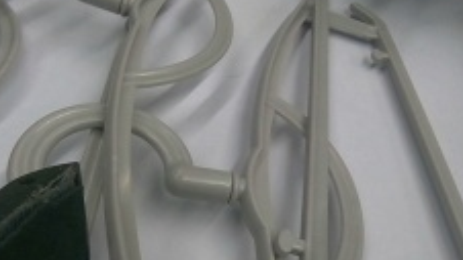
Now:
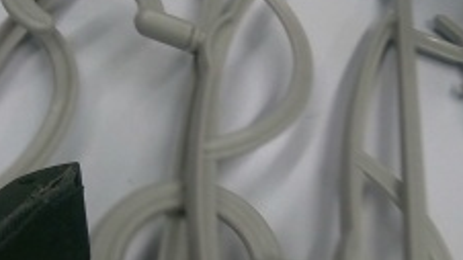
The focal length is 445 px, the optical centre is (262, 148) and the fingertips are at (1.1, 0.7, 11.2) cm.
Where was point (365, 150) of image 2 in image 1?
[280, 97]
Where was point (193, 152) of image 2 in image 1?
[114, 81]
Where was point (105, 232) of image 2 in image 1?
[30, 135]
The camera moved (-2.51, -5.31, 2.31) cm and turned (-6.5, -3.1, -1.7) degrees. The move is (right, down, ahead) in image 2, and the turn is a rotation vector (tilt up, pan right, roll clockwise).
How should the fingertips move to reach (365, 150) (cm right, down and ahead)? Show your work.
Match in image 1: (280, 97)
Lens distortion: small
Corrected for the turn = (280, 97) rotated by (6.5, 3.1, 1.7) degrees = (307, 46)
Disparity in y = 46 - 150 = -104 px
Pixels from centre = 46 - 148 = -102 px
Depth = (focal length * move down - pixels from centre * move ahead) / disparity = (445 * (-5.31) - (-102) * 2.31) / (-104) = (-2362.95 - (-235.62)) / (-104) = -2127.33 / (-104) = 20.5 cm
Right of the camera = (x - centre x) * depth / focal length = (365 - 262) * 20.5 / 445 = 4.7 cm
Down from the camera = (y - centre y) * depth / focal length = (150 - 148) * 20.5 / 445 = 0.1 cm
Offset = (right, down, depth) - fingertips = (4.7, 0.1, 20.5) - (1.1, 0.7, 11.2) = (3.6, -0.6, 9.3) cm
Would closing now pinch that exact spot? no
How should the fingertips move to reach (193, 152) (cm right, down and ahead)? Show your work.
Match in image 1: (114, 81)
Lens distortion: small
Corrected for the turn = (114, 81) rotated by (6.5, 3.1, 1.7) degrees = (140, 26)
Disparity in y = 26 - 152 = -126 px
Pixels from centre = 26 - 148 = -122 px
Depth = (focal length * move down - pixels from centre * move ahead) / disparity = (445 * (-5.31) - (-122) * 2.31) / (-126) = (-2362.95 - (-281.82)) / (-126) = -2081.13 / (-126) = 16.5 cm
Right of the camera = (x - centre x) * depth / focal length = (193 - 262) * 16.5 / 445 = -2.6 cm
Down from the camera = (y - centre y) * depth / focal length = (152 - 148) * 16.5 / 445 = 0.1 cm
Offset = (right, down, depth) - fingertips = (-2.6, 0.1, 16.5) - (1.1, 0.7, 11.2) = (-3.7, -0.6, 5.3) cm
Would closing now pinch that exact spot? no
